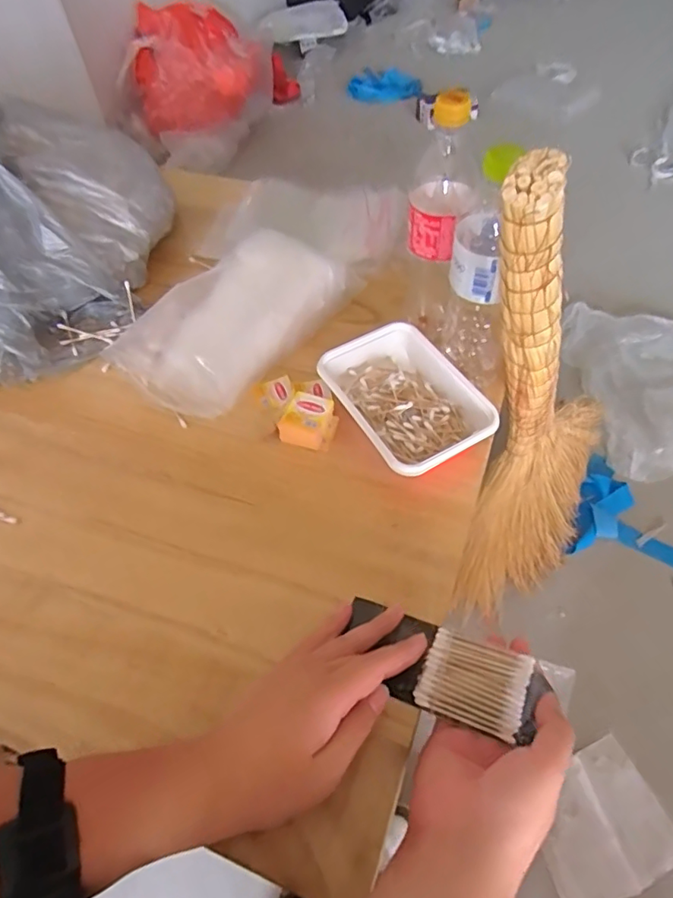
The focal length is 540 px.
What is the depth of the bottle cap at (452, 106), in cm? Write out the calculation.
Endpoints: (451, 88), (451, 129)
Real size ~ 3.3 cm
Size in the image = 129 - 88 = 41 px
Distance = focal length * real size / size in the image = 540 * 3.3 / 41 = 43.5 cm
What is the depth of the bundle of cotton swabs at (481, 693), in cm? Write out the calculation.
Endpoints: (422, 668), (525, 702)
Real size ~ 7.8 cm
Size in the image = sqrt((525 - 422)**2 + (702 - 668)**2) = 108 px
Distance = focal length * real size / size in the image = 540 * 7.8 / 108 = 39.0 cm
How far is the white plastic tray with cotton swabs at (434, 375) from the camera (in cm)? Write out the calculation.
Endpoints: (360, 336), (454, 457)
Real size ~ 15.1 cm
Size in the image = sqrt((454 - 360)**2 + (457 - 336)**2) = 153 px
Distance = focal length * real size / size in the image = 540 * 15.1 / 153 = 53.3 cm
